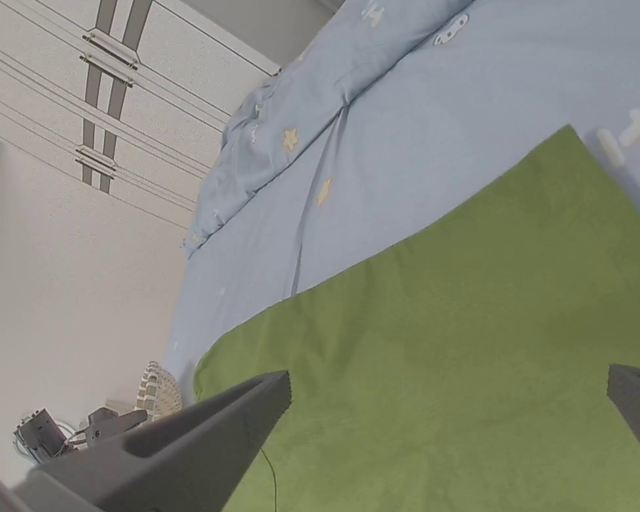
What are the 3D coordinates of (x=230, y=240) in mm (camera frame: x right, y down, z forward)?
(-186, -29, 728)

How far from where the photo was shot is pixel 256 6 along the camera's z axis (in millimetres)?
1025

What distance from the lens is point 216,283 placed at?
0.69 meters

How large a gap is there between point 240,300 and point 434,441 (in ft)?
1.31

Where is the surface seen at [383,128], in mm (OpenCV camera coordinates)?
(60, -130, 329)

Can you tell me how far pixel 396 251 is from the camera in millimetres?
219

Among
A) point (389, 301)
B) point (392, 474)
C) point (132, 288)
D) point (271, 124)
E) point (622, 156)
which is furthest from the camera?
point (132, 288)

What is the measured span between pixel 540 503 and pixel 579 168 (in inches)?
5.94

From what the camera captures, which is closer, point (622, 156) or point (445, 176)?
point (622, 156)

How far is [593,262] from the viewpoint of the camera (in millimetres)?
109

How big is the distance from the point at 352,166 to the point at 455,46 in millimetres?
164

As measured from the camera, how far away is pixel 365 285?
0.23 metres

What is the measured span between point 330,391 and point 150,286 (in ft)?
8.36

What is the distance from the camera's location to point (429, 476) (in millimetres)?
145

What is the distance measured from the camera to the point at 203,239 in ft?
3.29

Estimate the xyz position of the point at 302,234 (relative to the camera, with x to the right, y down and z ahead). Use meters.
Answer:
(-0.021, -0.025, 0.401)

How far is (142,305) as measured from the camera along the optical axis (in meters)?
2.50

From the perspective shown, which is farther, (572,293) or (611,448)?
(572,293)

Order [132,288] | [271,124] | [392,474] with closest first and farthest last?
[392,474], [271,124], [132,288]

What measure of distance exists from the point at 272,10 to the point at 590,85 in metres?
1.25

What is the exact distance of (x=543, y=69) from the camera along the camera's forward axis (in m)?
0.17

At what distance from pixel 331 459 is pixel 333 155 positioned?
1.057 feet

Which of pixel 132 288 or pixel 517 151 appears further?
pixel 132 288
